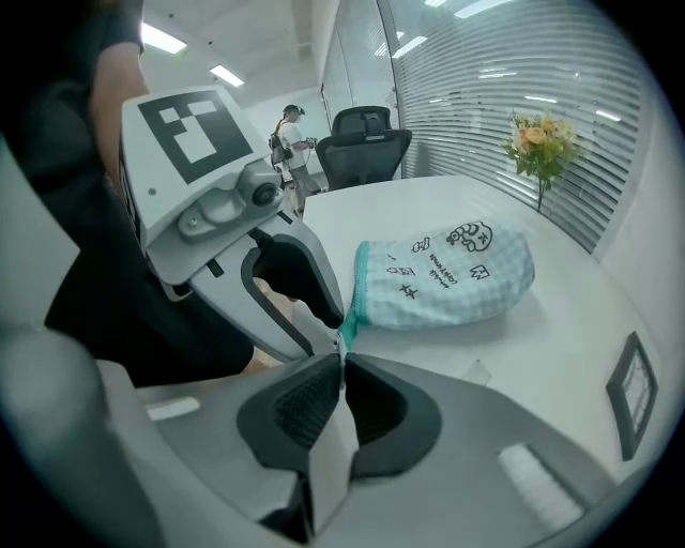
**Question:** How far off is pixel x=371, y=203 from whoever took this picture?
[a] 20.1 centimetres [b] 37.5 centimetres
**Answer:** b

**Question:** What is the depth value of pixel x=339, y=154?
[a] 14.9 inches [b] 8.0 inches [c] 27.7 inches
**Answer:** c

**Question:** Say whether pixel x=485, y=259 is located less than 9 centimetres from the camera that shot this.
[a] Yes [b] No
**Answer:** b

